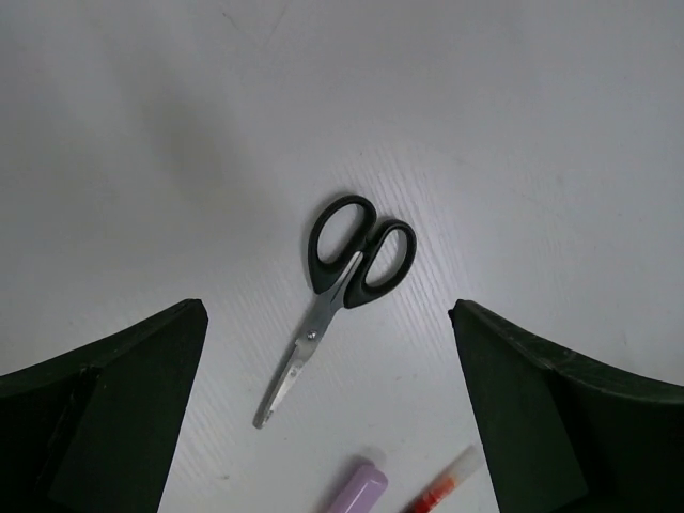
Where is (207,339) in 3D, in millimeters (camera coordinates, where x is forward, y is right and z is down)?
(242, -80, 45)

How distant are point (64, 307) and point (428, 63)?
0.783ft

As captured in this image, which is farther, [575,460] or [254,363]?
[254,363]

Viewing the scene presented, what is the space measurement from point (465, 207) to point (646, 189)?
145 mm

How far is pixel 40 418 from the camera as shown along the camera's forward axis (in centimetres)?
7.0

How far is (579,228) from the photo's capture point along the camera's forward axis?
29.0 cm

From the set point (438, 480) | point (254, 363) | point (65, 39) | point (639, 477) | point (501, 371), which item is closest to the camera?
point (639, 477)

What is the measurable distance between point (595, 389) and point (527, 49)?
243mm

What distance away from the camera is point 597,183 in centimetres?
28.5

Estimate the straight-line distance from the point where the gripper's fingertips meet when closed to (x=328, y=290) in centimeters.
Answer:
10.2

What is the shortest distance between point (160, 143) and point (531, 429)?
0.205 meters

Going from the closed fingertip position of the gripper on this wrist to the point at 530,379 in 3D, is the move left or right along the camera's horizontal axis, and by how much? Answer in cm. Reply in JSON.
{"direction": "right", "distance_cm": 4.6}

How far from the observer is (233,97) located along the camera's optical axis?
215mm

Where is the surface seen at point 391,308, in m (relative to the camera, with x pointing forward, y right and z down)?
(0.268, 0.030, 0.029)

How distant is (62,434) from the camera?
0.075 meters

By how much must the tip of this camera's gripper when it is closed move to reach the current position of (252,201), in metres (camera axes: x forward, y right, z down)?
(0.080, -0.045, -0.050)

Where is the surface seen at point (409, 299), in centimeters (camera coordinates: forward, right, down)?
(27.0, 4.2, 2.4)

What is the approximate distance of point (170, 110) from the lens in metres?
0.209

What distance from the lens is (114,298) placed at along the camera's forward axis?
224 millimetres

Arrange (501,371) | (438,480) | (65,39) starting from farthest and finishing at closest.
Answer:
(438,480)
(65,39)
(501,371)

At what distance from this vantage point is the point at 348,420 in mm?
281

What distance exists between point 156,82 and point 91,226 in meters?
0.080

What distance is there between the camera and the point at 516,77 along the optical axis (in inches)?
9.89

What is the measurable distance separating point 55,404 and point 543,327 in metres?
0.303

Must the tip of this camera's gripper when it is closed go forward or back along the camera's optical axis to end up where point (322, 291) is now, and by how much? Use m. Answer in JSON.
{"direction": "forward", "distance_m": 0.099}

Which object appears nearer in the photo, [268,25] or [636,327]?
[268,25]

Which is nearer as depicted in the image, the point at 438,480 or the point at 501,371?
the point at 501,371
